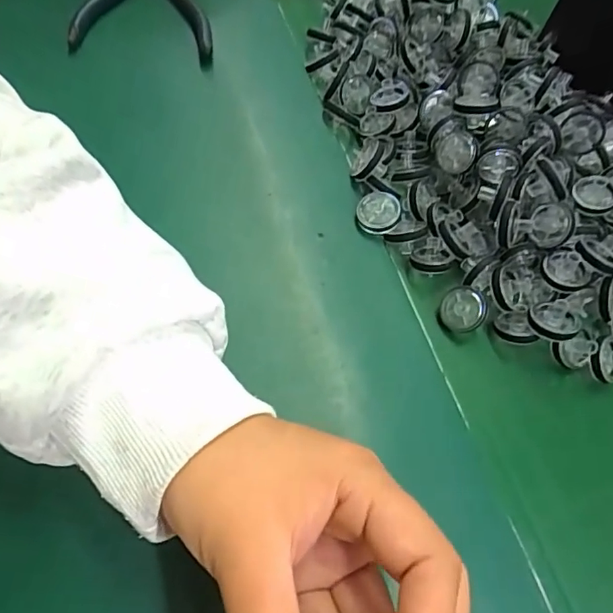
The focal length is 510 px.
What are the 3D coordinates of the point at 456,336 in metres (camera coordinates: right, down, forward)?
(0.082, 0.017, 0.283)

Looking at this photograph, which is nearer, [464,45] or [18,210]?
[18,210]

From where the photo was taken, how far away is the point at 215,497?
6.15 inches

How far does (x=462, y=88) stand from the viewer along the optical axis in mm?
322

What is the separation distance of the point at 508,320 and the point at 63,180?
232 mm

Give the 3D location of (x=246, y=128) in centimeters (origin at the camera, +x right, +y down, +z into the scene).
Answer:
(-4.3, -12.6, 36.5)

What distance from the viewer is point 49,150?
0.215 metres

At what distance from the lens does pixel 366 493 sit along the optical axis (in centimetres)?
15.8

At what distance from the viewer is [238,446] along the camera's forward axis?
0.168 meters

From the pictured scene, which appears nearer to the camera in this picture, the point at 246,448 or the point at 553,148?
the point at 246,448

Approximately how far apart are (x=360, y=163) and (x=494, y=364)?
14.1cm

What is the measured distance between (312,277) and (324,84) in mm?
154

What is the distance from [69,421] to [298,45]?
0.320 m

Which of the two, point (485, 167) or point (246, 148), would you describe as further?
point (246, 148)

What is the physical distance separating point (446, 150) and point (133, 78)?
23.8cm

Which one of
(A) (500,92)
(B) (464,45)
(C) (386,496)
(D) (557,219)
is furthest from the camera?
(B) (464,45)

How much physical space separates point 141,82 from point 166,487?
12.77 inches

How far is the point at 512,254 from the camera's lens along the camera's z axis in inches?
11.39

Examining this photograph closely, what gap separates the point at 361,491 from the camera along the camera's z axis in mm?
159

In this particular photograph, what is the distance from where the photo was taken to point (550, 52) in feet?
1.237

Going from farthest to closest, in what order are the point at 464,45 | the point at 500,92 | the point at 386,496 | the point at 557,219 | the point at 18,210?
1. the point at 464,45
2. the point at 500,92
3. the point at 557,219
4. the point at 18,210
5. the point at 386,496

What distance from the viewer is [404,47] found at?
351 millimetres

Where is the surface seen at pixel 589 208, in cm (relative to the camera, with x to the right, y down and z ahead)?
(16.3, -5.6, 29.8)
